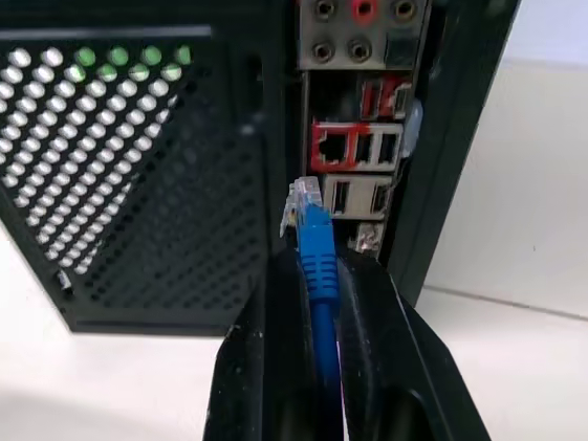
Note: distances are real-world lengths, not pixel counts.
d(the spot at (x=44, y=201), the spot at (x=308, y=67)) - 11.9 cm
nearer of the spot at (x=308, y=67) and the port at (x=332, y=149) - the spot at (x=308, y=67)
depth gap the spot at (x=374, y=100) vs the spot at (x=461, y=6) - 2.1 cm
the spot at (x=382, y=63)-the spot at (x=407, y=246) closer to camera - the spot at (x=382, y=63)
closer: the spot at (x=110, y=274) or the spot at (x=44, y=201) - the spot at (x=44, y=201)
